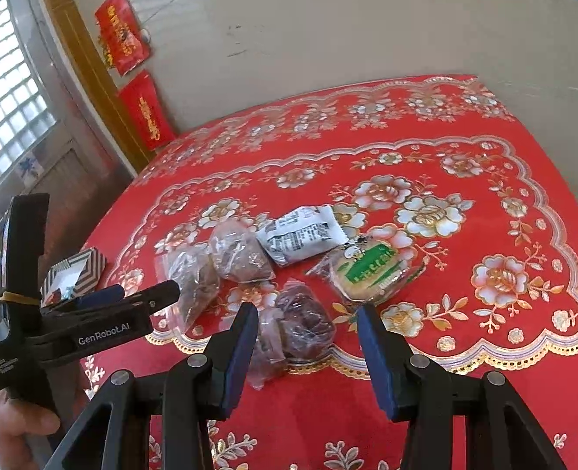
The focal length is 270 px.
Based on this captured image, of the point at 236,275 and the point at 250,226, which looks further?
the point at 250,226

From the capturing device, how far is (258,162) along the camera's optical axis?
1.299 ft

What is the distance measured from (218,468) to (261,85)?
2.344 ft

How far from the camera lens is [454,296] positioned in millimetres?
159

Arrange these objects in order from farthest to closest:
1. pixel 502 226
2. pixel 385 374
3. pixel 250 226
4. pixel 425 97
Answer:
pixel 425 97 → pixel 250 226 → pixel 502 226 → pixel 385 374

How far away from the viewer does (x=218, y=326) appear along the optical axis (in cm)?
21.8

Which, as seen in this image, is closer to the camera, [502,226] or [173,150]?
[502,226]

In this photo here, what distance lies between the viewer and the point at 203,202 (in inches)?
14.75

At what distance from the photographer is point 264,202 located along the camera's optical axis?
0.316m

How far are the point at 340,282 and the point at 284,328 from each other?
5.1cm

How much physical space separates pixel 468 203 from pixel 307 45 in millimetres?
515

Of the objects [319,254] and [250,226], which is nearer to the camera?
[319,254]

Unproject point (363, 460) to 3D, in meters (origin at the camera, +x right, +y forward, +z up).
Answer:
(0.041, 0.111, -0.131)

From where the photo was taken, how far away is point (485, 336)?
130mm

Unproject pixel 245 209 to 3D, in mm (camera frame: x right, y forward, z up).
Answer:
(-53, 321, 31)

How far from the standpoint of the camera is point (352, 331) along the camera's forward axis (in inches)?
6.83

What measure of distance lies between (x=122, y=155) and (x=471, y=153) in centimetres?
95.2

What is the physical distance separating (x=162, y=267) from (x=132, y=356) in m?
0.102

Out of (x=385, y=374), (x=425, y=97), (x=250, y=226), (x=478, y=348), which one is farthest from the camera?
(x=425, y=97)

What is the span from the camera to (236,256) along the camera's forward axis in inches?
8.90

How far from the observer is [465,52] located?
15.35 inches

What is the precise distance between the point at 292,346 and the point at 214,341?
0.244 feet

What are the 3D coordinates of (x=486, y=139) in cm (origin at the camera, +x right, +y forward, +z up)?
(24.5, 25.5, 12.4)
